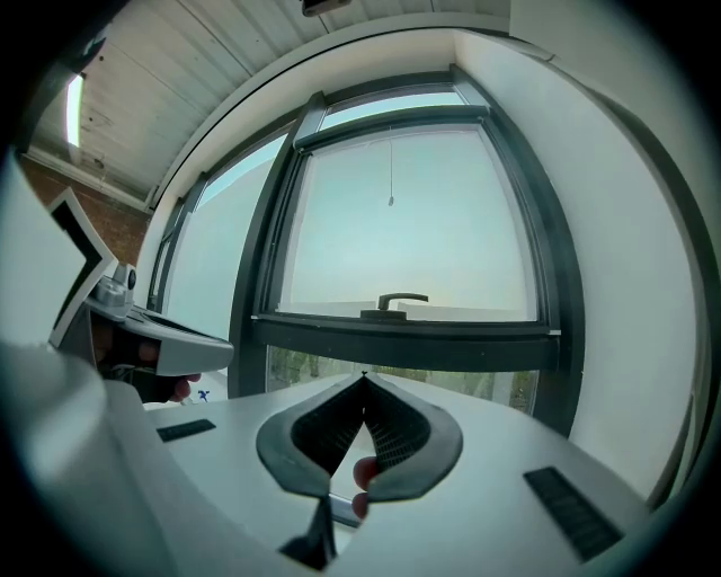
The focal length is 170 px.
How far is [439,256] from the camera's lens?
1.448 ft

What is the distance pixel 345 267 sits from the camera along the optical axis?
0.523m

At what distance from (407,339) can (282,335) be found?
35.3 cm

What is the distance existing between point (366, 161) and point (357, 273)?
18.96 inches

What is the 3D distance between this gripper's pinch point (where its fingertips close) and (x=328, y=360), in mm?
429

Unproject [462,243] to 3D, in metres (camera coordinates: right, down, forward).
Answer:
(0.277, -0.127, 0.427)

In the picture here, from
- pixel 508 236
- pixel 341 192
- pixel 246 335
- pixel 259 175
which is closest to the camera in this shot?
pixel 508 236

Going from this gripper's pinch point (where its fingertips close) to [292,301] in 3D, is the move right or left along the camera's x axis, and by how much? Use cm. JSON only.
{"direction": "left", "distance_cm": 23.9}

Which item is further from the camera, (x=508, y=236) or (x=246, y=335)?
(x=246, y=335)

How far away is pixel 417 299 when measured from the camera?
0.390 meters

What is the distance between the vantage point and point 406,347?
35.4 centimetres

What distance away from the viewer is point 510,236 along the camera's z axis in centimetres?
38.3

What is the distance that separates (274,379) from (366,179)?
82.4cm

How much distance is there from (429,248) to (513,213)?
11.11 inches

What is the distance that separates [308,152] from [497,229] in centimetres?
83.6

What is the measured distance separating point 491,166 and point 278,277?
0.860m

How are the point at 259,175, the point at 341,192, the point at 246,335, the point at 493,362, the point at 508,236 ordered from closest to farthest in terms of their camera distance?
the point at 493,362, the point at 508,236, the point at 246,335, the point at 341,192, the point at 259,175

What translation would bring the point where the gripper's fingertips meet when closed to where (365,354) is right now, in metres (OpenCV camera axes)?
(0.013, 0.098, 0.274)

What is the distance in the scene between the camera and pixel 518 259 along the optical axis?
14.39 inches

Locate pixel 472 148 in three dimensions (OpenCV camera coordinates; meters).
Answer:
(0.416, -0.537, 0.467)

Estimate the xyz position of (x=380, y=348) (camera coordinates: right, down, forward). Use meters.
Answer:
(0.039, 0.135, 0.372)

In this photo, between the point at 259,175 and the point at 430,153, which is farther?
the point at 259,175

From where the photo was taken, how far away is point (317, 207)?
618 millimetres

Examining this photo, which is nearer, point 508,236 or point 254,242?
point 508,236

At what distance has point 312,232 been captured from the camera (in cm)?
59.7

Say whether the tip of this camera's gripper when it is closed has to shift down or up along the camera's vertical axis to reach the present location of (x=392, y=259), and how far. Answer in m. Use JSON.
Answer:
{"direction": "up", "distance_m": 0.139}

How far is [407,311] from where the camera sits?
0.418 m
